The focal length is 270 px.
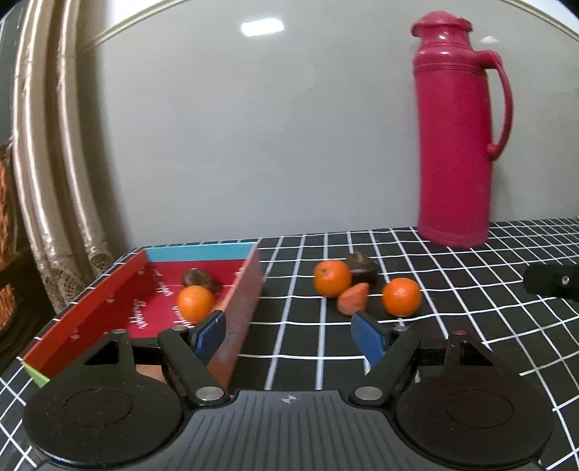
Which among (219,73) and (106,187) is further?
(106,187)

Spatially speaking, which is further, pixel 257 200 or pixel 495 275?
pixel 257 200

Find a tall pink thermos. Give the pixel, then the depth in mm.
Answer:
[452, 145], 311 mm

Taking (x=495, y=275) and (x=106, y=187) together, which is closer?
(x=495, y=275)

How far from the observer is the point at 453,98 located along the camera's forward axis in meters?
0.279

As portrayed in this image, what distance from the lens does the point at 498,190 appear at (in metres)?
0.419

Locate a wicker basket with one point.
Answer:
(5, 290)

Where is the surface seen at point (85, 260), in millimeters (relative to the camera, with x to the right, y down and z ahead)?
(-480, 25, 504)

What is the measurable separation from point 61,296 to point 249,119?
0.574 meters

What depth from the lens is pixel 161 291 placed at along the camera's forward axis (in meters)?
0.335

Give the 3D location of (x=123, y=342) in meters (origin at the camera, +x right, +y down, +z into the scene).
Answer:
(-0.059, 0.033, 0.079)

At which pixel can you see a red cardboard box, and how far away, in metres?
(91, 301), 0.229 metres

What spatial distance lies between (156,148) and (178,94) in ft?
0.400

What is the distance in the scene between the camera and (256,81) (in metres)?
0.415

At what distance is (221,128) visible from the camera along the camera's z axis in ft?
1.498

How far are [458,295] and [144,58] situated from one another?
690 mm

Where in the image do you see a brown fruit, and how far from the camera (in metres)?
(197, 279), 0.299 metres

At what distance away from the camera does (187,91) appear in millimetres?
433

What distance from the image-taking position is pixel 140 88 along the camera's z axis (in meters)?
0.433

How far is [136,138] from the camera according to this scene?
0.480m

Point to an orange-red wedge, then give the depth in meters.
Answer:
[354, 299], 0.255 meters

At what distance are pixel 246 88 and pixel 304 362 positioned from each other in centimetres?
44.8
